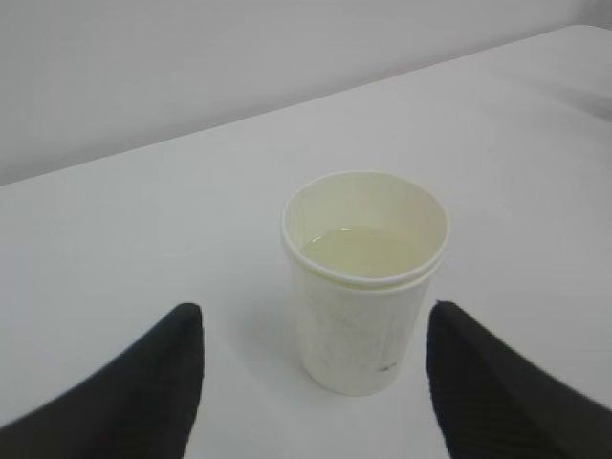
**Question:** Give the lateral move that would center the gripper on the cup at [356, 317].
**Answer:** Right by 1.7 cm

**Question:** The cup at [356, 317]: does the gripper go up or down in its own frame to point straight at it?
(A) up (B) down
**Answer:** (B)

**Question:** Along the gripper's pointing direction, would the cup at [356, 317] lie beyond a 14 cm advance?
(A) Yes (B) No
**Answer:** (B)

